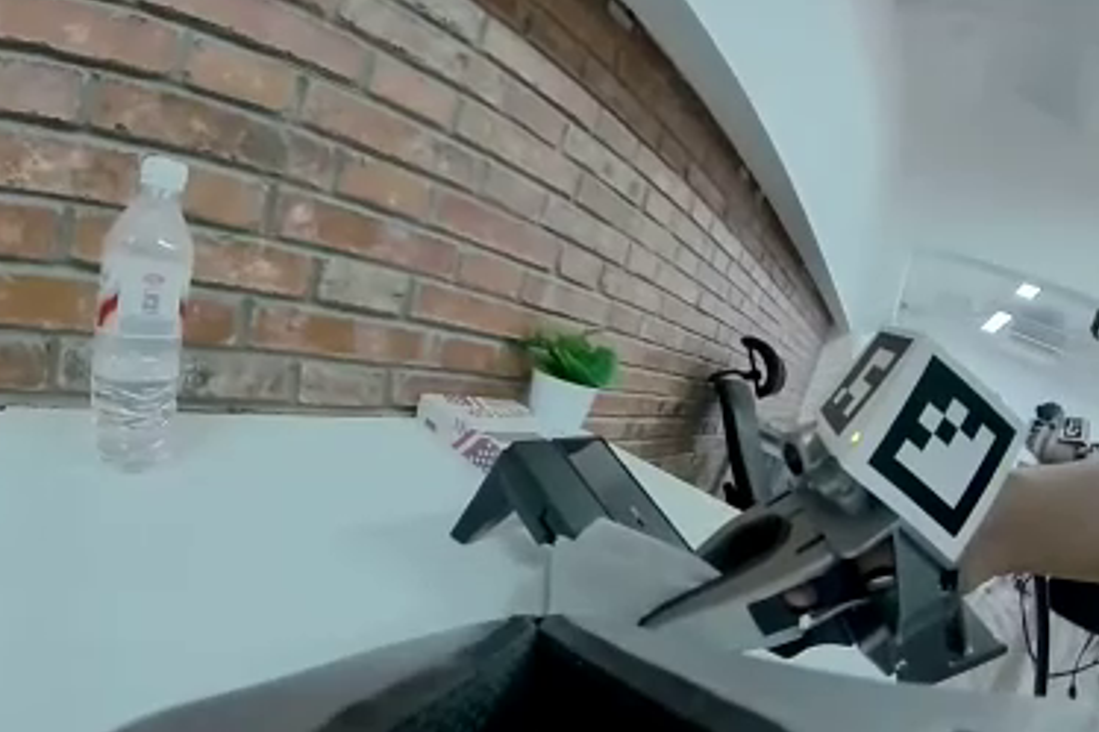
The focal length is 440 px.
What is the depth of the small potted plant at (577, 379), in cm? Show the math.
Actual size ≈ 12.0 cm
Edges: (533, 386), (611, 375)
Size in the image = √((611 − 533)² + (386 − 375)²) = 79 px
Distance from the camera = focal length × actual size ÷ size in the image = 440 × 12.0 ÷ 79 = 66.8 cm
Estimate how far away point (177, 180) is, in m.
0.245
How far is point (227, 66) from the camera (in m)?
0.306
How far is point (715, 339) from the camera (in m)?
1.257
